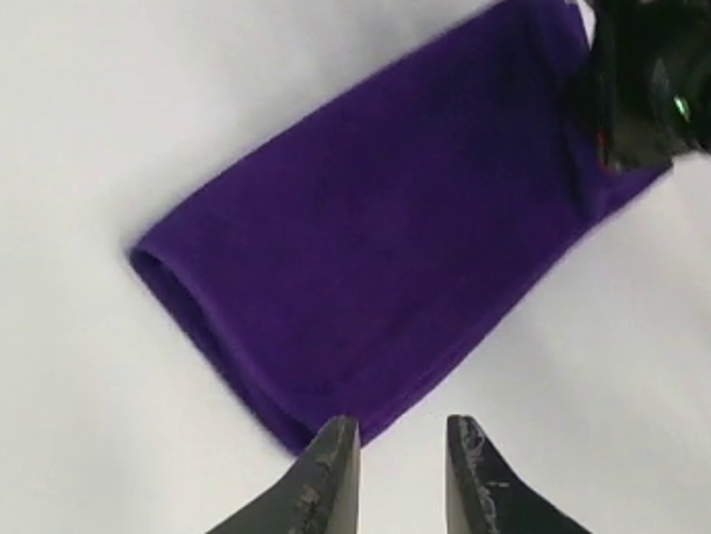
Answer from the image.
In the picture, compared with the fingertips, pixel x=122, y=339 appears higher.
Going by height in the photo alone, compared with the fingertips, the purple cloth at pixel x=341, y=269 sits higher.
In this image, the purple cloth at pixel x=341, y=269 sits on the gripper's left.
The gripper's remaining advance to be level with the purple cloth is 220 millimeters.
